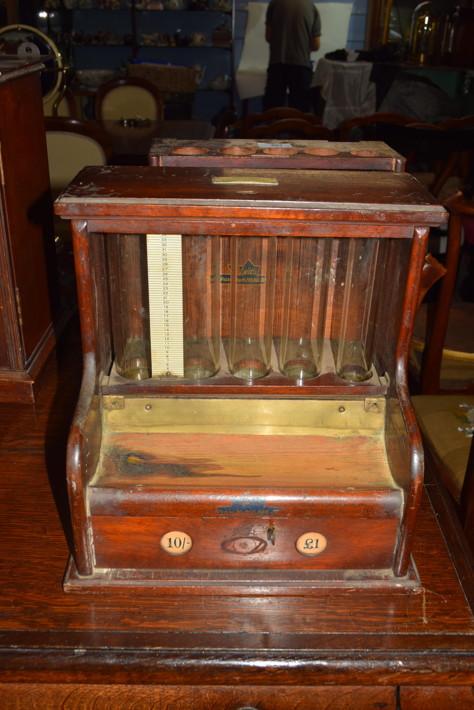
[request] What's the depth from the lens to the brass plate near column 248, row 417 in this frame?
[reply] 91.8 cm.
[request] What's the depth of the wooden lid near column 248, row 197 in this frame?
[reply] 80.7 cm.
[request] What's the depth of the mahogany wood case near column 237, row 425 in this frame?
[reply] 92.0 cm.
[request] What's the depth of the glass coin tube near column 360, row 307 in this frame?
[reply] 94.3 cm.
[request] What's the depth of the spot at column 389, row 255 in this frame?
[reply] 90.2 cm.
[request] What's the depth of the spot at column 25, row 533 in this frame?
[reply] 91.2 cm.
